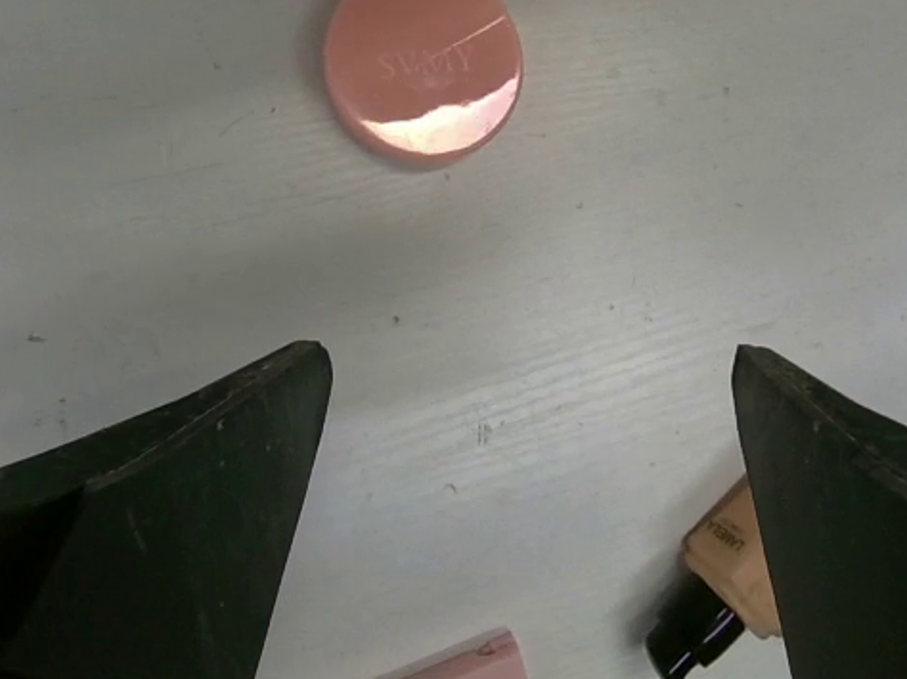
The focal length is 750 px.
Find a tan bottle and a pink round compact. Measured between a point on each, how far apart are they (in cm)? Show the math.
Tan bottle: pixel (731, 563), depth ≈ 23.4 cm
Pink round compact: pixel (425, 62), depth ≈ 20.7 cm
Offset in the image plane ≈ 17.4 cm
Depth offset = 23.4 - 20.7 = 2.7 cm
Distance = √(offset in the image plane² + depth offset²) = √(17.4² + 2.7²) = 17.6 cm
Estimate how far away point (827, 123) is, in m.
0.264
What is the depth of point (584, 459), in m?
0.246
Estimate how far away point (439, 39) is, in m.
0.208
